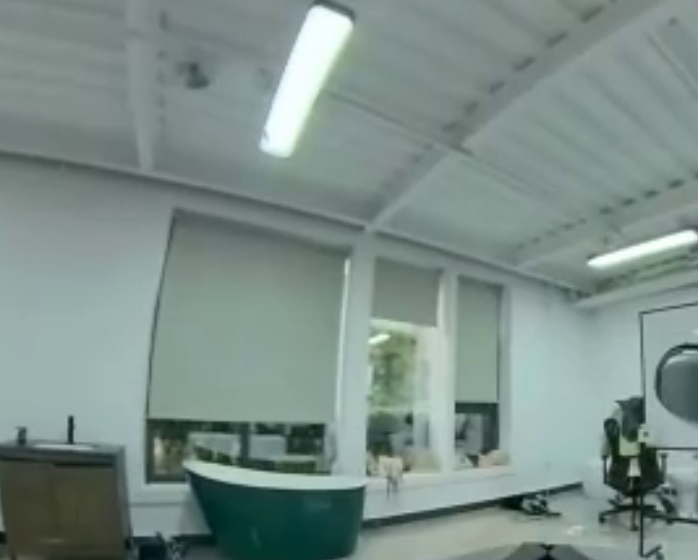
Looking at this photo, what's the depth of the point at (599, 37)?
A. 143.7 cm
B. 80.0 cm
A
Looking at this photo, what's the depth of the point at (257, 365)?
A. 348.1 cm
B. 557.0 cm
A
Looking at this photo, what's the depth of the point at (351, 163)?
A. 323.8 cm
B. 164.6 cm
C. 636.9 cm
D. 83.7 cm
A
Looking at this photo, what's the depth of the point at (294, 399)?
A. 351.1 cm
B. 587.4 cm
A
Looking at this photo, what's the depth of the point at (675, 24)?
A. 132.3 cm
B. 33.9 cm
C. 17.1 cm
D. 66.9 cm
A
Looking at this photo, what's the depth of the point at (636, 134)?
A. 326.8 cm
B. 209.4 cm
B
